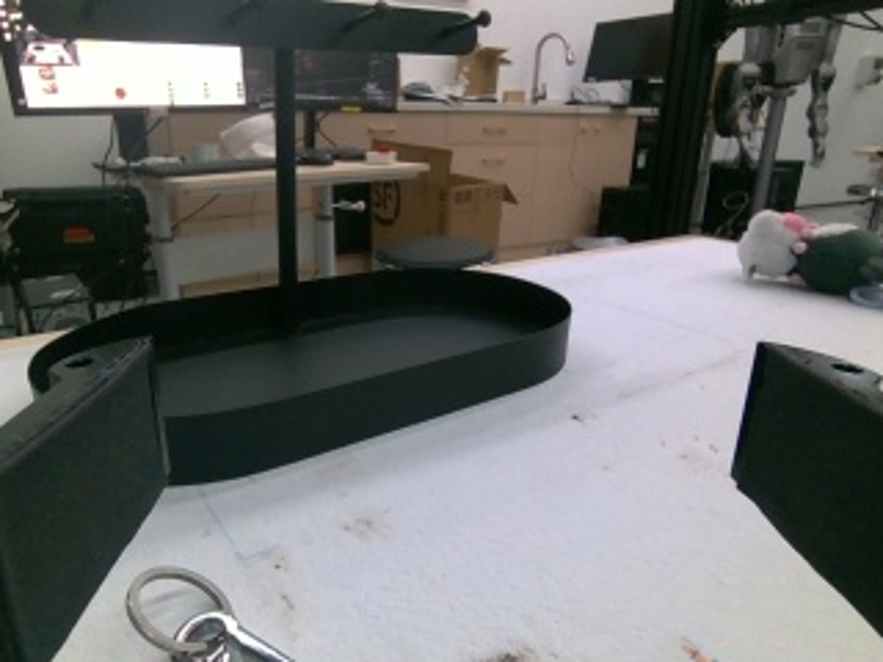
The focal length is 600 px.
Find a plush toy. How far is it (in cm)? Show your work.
Location: (834, 255)
Edges: (825, 290), (840, 225)
Span in pixels = sqrt((840 - 825)^2 + (290 - 225)^2) = 67 px
Real span ≈ 5.3 cm
Distance = focal length * real span / span in pixels = 600 * 5.3 / 67 = 47.5 cm
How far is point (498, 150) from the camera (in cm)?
306.1
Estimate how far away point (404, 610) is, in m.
0.17
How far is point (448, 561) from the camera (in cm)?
19.4
